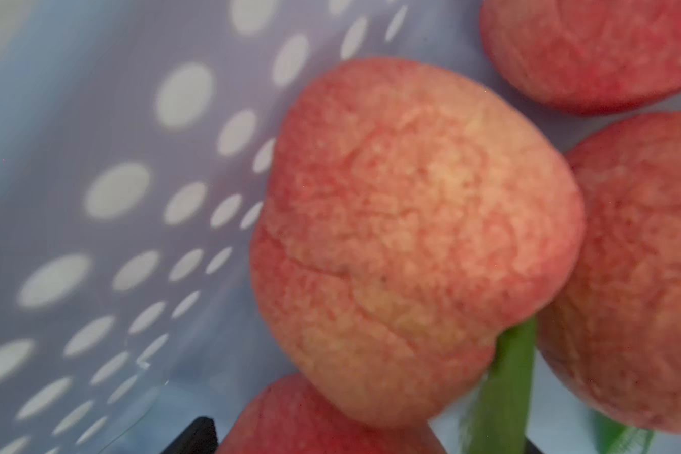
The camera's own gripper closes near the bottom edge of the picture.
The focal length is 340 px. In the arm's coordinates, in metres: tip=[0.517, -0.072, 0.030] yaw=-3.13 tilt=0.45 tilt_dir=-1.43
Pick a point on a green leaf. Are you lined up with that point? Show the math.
Green leaf: pixel (501, 422)
Spot straight below the gripper: (354, 413)
Offset right in the picture ≈ 0.030 m
Offset up in the picture ≈ 0.020 m, ignoring height (the point only appears below the landing spot because of the viewpoint)
Picture right, in the arm's axes = (cos(yaw), sin(yaw)) = (cos(-3.13), sin(-3.13)) = (-1.000, -0.012)
Picture up, in the arm's axes = (-sin(yaw), cos(yaw)) = (0.012, -1.000)
Move = offset right × picture right + offset up × picture up = 0.030 × (-1.000, -0.012) + 0.020 × (0.012, -1.000) = (-0.030, -0.020) m
Goal = tip + move = (0.517, -0.072) + (-0.030, -0.020) = (0.487, -0.092) m
Distance to move = √((-0.030)² + (-0.020)²) = 0.036 m
Lined up (within 0.02 m)? 0.036 ≥ 0.02, so no
